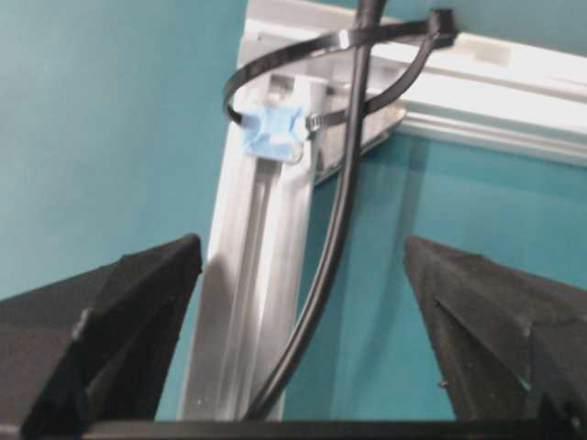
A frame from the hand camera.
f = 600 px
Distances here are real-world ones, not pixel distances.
### Straight-line distance, pixel (189,89) to pixel (123,53)?
Around 0.027 m.

### Any idea how far pixel (61,313) is from pixel (272,357)?
Roughly 0.086 m.

### Which object has the greater depth, pixel (61,313) or pixel (189,89)?
I'd go with pixel (189,89).

### Estimate how far from the lens pixel (123,53) is.
Close to 0.215 m.

### Is pixel (262,299) or pixel (377,324) the nearer one?
It's pixel (262,299).

